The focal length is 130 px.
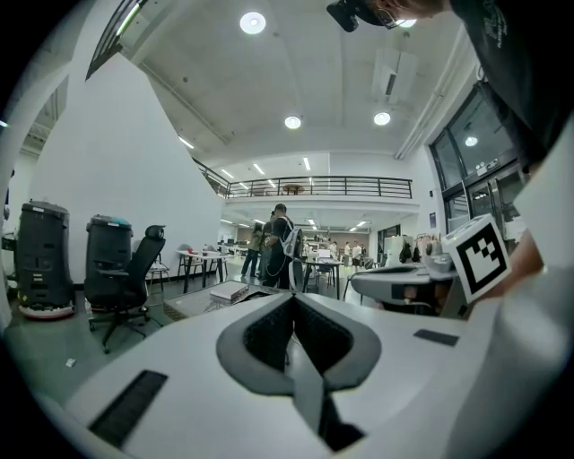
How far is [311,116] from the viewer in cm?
429.2

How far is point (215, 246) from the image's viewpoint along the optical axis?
355.1cm

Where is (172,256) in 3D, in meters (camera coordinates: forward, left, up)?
(2.150, 2.272, -0.535)

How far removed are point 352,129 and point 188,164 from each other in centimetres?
582.9

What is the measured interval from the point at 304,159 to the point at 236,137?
11.515 ft

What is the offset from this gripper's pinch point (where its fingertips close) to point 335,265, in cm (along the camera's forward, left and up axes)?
(205.4, -78.3, -55.7)

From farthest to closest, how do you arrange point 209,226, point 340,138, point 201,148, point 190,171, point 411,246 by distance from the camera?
point 201,148, point 340,138, point 411,246, point 209,226, point 190,171

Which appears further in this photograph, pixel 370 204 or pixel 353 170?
pixel 353 170

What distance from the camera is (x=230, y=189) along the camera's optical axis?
19.993 feet

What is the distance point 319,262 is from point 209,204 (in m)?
3.01

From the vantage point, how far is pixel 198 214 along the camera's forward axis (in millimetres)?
2856

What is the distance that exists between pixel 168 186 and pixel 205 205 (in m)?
1.13

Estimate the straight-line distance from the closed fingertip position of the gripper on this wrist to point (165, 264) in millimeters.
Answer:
3027

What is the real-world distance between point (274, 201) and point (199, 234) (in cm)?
277.2

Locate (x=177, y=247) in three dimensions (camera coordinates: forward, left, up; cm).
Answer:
(227.5, 225.6, -37.1)

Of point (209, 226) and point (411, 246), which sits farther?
point (411, 246)

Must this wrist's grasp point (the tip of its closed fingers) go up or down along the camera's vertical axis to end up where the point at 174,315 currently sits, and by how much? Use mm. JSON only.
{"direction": "down", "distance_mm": 328}

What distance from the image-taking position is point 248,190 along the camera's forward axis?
5.94 m

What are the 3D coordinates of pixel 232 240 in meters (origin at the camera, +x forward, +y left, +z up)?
(7.843, 3.394, -0.677)

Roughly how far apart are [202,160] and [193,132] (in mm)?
1724

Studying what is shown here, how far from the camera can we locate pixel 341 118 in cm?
415.5

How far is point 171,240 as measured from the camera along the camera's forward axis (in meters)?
2.15

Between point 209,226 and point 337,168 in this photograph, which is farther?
point 337,168

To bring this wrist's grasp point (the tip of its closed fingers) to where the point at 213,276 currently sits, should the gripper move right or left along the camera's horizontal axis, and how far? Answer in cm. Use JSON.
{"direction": "left", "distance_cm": 189.9}

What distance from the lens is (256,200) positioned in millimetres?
5023

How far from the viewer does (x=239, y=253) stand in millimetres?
7654

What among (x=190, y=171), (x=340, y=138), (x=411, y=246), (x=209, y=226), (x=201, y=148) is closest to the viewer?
(x=190, y=171)
